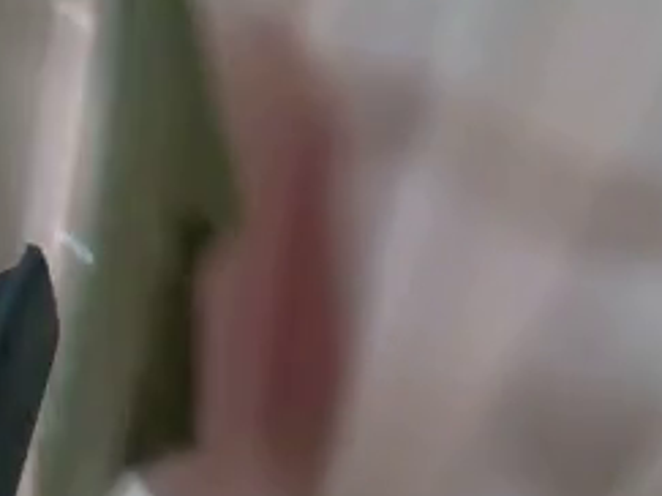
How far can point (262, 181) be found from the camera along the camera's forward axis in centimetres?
55.1

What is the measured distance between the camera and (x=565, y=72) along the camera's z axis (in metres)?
0.471

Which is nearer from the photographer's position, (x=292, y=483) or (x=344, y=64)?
(x=344, y=64)

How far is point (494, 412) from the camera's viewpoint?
67.3 cm

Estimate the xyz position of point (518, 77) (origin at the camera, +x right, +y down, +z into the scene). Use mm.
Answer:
(100, -90, 478)

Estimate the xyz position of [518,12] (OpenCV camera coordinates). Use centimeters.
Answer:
(9.5, -11.7, 45.3)

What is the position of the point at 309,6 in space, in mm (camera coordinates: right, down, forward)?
(-11, -125, 470)

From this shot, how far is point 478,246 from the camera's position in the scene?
56.1cm

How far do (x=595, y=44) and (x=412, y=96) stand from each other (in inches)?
3.90

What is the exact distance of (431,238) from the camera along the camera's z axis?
0.563 m

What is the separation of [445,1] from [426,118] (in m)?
0.070

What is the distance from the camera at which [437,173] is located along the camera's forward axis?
528mm

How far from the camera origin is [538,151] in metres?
0.507

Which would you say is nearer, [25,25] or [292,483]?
[25,25]

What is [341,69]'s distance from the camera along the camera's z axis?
1.613 ft

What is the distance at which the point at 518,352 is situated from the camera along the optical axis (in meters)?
0.623

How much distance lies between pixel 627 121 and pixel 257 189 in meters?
0.222

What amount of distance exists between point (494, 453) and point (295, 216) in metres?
0.282

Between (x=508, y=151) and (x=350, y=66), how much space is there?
0.338ft

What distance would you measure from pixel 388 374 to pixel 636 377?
0.178m

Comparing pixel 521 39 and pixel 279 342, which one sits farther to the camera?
pixel 279 342
